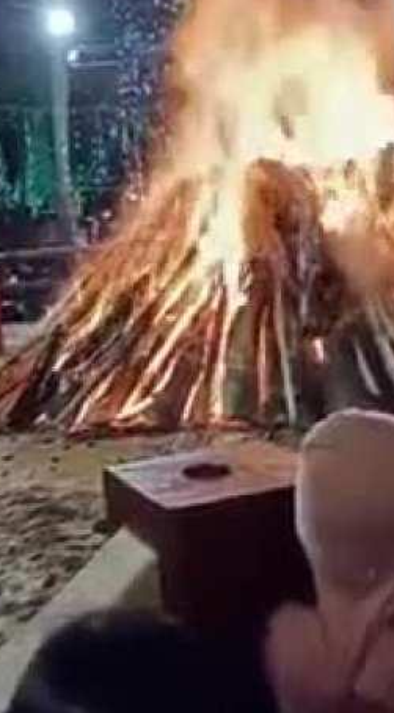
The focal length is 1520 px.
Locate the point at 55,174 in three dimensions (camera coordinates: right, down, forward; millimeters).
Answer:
(-1614, -2079, 17304)

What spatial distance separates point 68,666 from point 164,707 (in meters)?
0.13

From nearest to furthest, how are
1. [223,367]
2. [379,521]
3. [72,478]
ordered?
[379,521]
[72,478]
[223,367]

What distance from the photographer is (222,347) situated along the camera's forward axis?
26.8ft

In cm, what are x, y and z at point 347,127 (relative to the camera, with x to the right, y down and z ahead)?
(91, -138, 910)

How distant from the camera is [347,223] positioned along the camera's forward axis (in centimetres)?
831

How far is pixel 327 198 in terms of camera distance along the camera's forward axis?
8381 millimetres

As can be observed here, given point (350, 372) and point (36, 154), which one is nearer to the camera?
point (350, 372)

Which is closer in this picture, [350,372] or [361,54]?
[350,372]

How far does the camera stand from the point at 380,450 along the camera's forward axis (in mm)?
1747

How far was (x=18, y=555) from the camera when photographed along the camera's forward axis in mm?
5276

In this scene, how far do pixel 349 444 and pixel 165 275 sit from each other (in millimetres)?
6980

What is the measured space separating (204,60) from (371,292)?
2097 millimetres

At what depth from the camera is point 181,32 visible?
940cm

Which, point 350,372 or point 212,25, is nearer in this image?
point 350,372

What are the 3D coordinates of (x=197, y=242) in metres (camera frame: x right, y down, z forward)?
(0.00, -0.66, 8.77)

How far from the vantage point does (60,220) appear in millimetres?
16587

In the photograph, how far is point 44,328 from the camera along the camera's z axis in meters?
8.85

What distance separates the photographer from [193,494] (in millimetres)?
3295

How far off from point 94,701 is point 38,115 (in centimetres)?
1677

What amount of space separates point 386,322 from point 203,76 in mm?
2235

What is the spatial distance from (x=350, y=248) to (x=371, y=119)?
1356 millimetres

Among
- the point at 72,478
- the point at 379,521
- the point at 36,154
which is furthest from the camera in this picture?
the point at 36,154
